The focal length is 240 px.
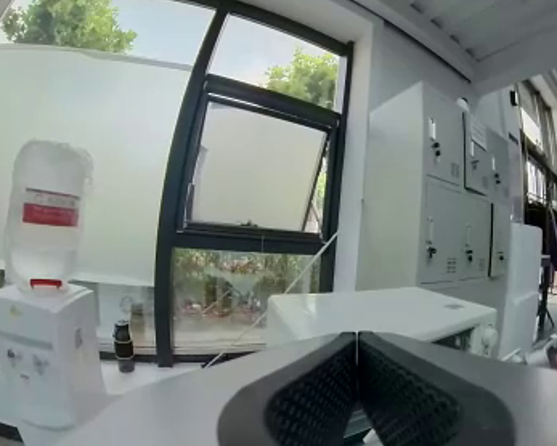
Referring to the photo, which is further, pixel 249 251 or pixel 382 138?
pixel 249 251

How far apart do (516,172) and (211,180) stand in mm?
3093

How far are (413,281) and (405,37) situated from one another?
5.919 feet

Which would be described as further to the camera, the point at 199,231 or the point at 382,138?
the point at 199,231

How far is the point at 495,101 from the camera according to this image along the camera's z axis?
5.817ft

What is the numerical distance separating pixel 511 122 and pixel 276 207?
9.603 feet

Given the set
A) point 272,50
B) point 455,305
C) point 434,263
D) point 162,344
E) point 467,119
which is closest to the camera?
point 455,305

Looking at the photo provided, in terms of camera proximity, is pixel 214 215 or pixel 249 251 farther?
pixel 214 215

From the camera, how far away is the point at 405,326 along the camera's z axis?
0.319m

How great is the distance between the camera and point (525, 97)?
2.676 m

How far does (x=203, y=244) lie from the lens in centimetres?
128.7

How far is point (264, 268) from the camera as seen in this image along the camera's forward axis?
146.9 cm

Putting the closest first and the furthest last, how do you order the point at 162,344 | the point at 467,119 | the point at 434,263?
the point at 434,263 → the point at 467,119 → the point at 162,344

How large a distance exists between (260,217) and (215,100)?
2.500 ft

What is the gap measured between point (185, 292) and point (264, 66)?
1.440 meters

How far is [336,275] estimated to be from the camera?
4.639 ft

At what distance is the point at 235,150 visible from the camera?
1487 millimetres

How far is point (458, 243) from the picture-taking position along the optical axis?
2.874ft

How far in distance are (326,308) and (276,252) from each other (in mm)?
972

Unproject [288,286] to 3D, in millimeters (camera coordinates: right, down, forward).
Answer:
(51, 397, 1518)

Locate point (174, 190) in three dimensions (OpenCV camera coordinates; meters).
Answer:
(-0.520, -0.158, 1.222)

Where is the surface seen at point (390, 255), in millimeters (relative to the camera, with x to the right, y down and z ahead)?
(476, 148, 961)

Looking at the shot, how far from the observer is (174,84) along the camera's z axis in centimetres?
130.5
